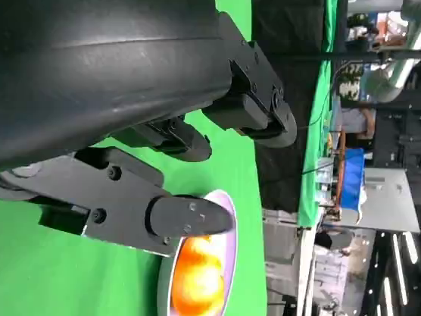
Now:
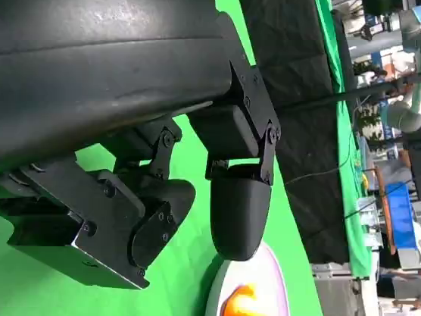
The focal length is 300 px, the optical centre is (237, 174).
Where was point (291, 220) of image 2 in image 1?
[253, 171]
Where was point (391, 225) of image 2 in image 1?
[341, 186]
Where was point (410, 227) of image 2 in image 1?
[356, 191]
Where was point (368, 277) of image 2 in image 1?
[310, 228]
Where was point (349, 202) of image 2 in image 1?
[310, 160]
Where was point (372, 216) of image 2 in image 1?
[327, 176]
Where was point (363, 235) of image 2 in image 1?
[314, 191]
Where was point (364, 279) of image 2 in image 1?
[306, 229]
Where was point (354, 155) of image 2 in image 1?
[325, 116]
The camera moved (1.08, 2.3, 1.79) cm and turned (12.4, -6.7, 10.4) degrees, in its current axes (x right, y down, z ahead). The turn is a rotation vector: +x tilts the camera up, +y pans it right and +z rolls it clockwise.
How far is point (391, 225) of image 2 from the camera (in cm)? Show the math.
Same point in image 1: (341, 186)
Lens distortion: small
Corrected for the turn = (341, 186) rotated by (-12.4, 6.7, -10.4) degrees = (392, 230)
Shift in y = 230 - 225 = 5 px, too small to triangulate
Estimated depth ≈ 109.4 cm
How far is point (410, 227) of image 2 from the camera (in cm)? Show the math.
Same point in image 1: (356, 191)
Lens distortion: small
Corrected for the turn = (356, 191) rotated by (-12.4, 6.7, -10.4) degrees = (410, 233)
Shift in y = 233 - 227 = 6 px, too small to triangulate
Estimated depth ≈ 106.6 cm
